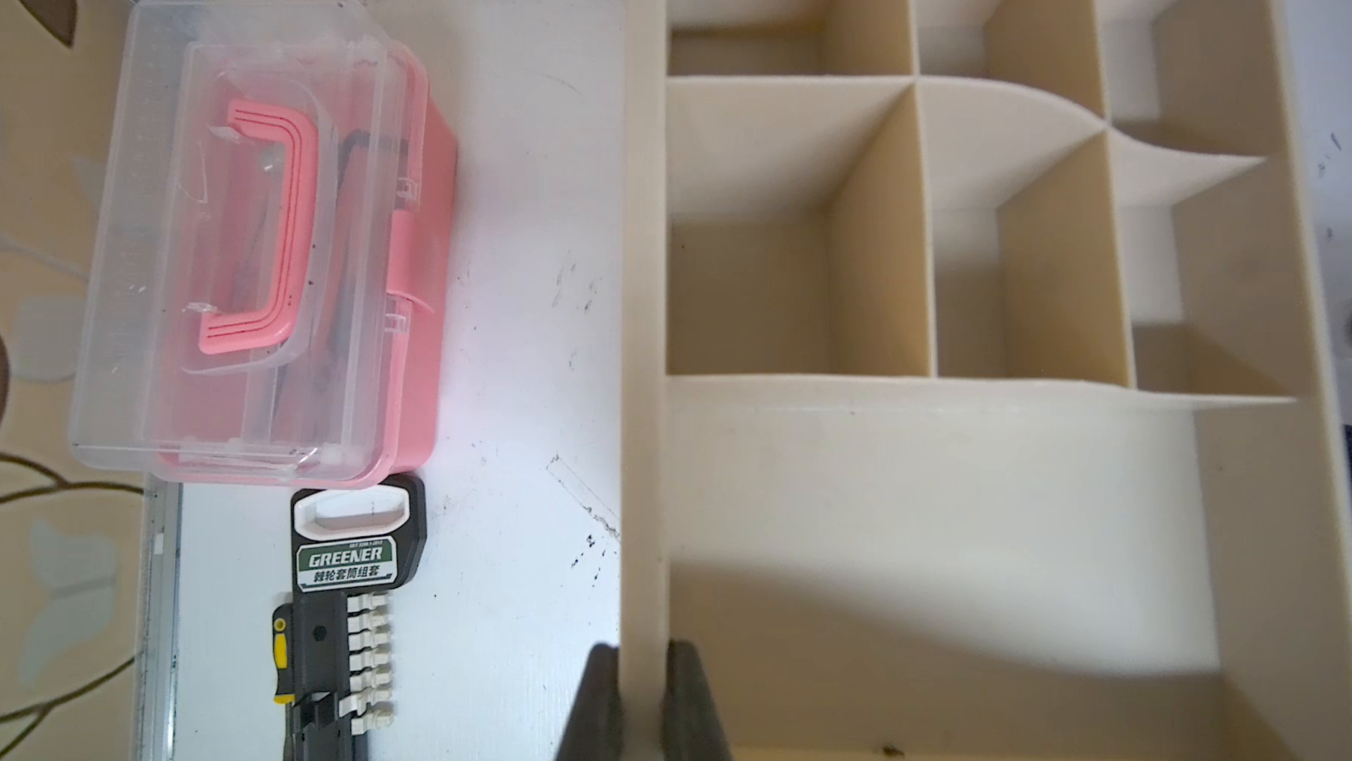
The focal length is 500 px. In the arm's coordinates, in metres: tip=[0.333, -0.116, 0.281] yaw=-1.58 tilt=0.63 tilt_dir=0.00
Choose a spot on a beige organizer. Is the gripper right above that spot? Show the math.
Beige organizer: at (993, 526)
Going straight down, the gripper lands at: (642, 670)
Error right in the image ≈ 0.094 m
Error up in the image ≈ 0.021 m
Image right, in the arm's axes = (cos(yaw), sin(yaw)) = (cos(-1.58), sin(-1.58)) = (-0.009, -1.000)
Image up, in the arm's axes = (-sin(yaw), cos(yaw)) = (1.000, -0.009)
Move = error right × image right + error up × image up = 0.094 × (-0.009, -1.000) + 0.021 × (1.000, -0.009) = (0.020, -0.094) m
Goal = tip + move = (0.333, -0.116) + (0.020, -0.094) = (0.353, -0.210) m
Length of the move = √(0.020² + (-0.094)²) = 0.096 m
Lined up (within 0.02 m)? 0.096 ≥ 0.02, so no
